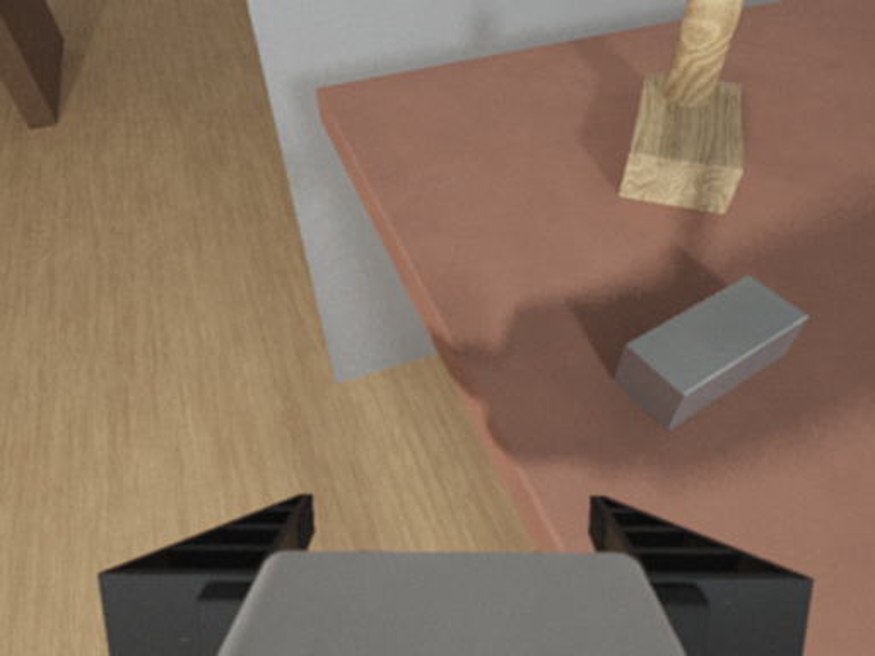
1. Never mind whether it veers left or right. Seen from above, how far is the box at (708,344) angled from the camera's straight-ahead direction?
58°.
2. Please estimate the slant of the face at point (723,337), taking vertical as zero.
90°.
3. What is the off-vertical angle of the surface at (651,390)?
0°.
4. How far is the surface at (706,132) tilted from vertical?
90°.
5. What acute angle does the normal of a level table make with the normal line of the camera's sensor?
42°.
